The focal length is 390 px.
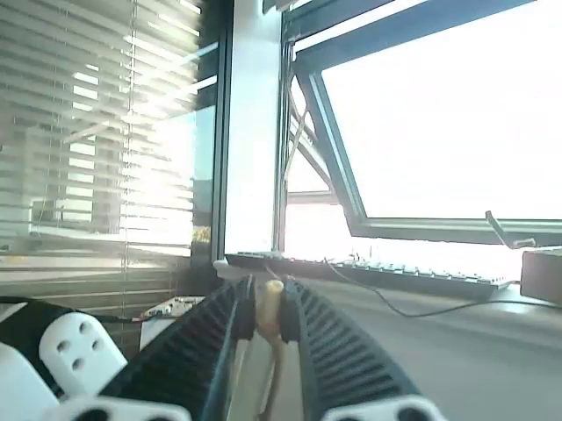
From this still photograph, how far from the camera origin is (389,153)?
927 mm

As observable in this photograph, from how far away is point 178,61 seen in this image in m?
0.781

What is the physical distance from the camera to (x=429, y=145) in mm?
854

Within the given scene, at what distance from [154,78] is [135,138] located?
12.1 centimetres

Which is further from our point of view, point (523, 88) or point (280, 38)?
point (280, 38)

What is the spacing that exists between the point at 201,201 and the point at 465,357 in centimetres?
55.9

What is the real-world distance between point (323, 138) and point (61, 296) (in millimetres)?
660

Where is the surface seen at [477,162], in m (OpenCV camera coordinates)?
(0.374, -0.097, 0.802)

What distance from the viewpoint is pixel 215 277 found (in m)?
0.830

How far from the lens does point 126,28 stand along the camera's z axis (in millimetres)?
709

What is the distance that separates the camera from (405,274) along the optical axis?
1.596 feet

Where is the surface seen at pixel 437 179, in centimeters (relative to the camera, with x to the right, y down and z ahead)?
(32.1, -6.9, 87.2)

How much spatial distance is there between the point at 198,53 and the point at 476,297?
685 millimetres

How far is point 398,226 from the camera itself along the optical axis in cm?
96.0

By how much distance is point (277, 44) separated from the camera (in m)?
0.931

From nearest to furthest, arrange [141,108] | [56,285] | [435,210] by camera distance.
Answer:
[56,285] < [141,108] < [435,210]

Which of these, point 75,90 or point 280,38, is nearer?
point 75,90
